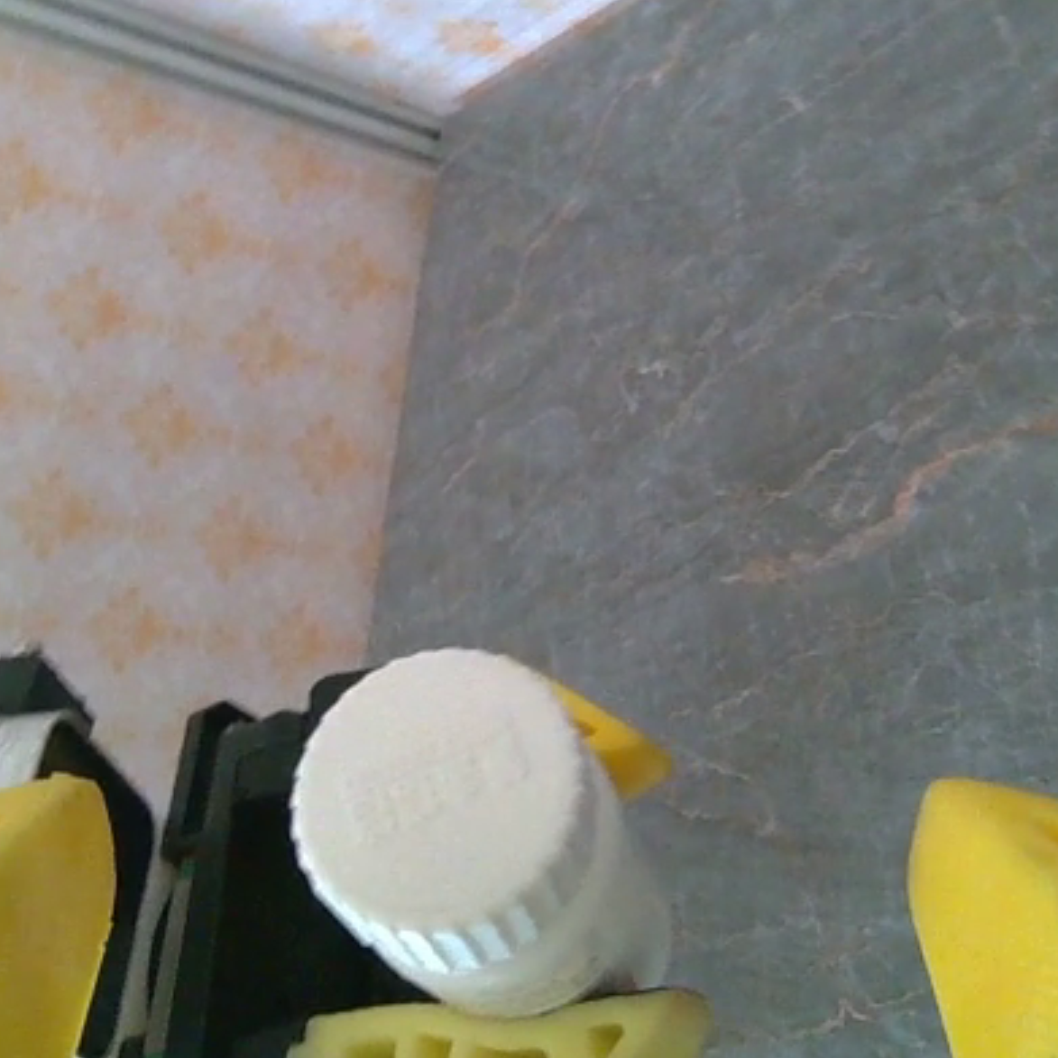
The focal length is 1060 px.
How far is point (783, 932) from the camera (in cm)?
40.0
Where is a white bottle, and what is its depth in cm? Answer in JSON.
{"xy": [458, 821], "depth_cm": 14.1}
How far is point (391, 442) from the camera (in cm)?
83.5
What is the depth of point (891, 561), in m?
0.387
